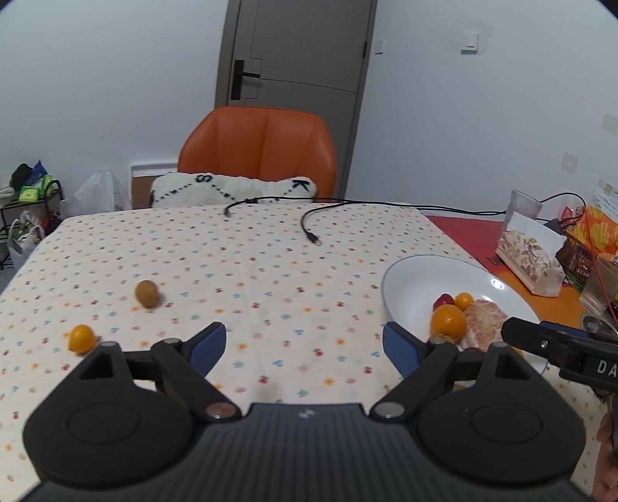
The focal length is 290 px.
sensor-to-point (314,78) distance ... 146 centimeters
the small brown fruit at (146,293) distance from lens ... 25 centimeters
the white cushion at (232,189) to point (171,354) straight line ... 72 centimeters
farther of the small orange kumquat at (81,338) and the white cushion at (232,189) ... The white cushion
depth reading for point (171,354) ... 8 centimeters
